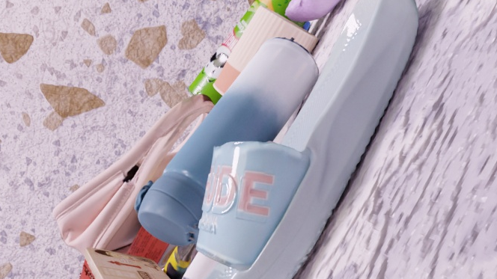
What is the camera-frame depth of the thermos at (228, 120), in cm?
61.7
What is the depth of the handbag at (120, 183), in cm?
85.1
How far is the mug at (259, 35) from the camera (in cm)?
81.2
